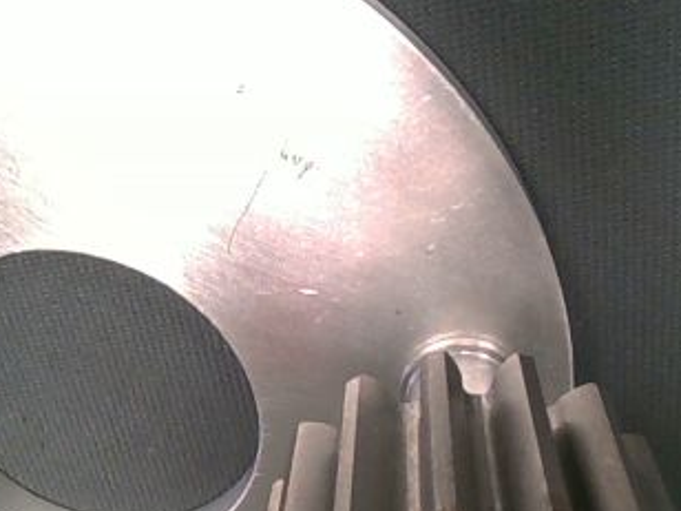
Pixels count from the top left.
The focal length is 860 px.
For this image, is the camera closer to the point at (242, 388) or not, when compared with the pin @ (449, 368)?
no
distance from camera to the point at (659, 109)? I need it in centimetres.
~9.8 cm
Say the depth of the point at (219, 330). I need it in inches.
~4.2 in
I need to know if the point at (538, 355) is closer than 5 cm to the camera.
no
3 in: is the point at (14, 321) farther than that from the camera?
yes
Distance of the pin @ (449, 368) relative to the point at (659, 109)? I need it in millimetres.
~40 mm
